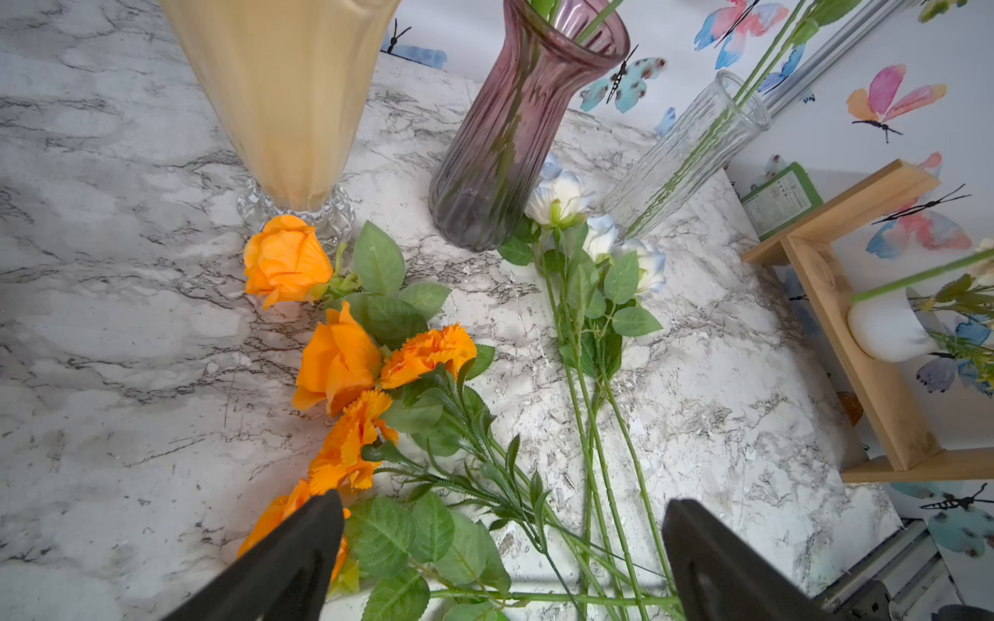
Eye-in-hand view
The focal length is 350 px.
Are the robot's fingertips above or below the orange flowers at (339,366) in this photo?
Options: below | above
below
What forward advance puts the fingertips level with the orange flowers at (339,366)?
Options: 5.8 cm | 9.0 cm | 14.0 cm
14.0 cm
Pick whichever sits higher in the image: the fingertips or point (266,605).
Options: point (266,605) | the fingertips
the fingertips
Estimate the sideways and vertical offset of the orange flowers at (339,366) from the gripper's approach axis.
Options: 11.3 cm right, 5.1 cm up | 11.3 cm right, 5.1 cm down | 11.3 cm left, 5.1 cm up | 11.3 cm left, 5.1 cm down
11.3 cm left, 5.1 cm down
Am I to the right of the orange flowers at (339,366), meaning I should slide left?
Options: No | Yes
Yes
